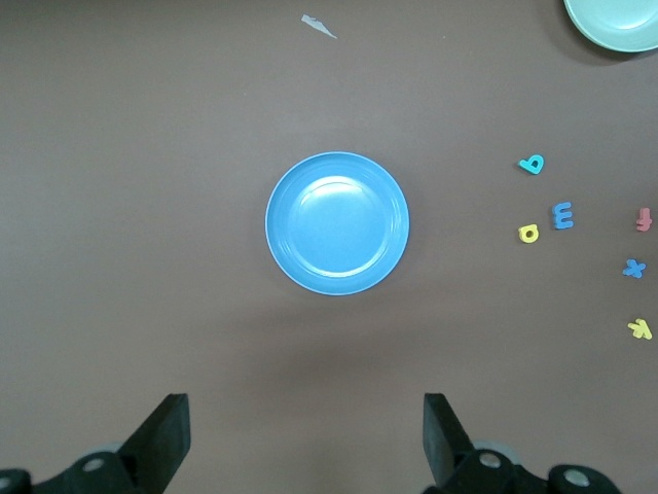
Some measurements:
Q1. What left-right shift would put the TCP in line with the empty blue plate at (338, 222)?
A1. 1.9 cm to the right.

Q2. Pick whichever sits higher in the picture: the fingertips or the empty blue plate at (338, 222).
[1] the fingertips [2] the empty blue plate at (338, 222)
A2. [2]

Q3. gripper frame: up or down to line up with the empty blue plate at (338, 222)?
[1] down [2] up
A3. [2]

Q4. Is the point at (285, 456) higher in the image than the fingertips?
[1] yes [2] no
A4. [2]

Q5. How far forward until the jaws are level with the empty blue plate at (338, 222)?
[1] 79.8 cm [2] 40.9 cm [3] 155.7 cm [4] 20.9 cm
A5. [2]

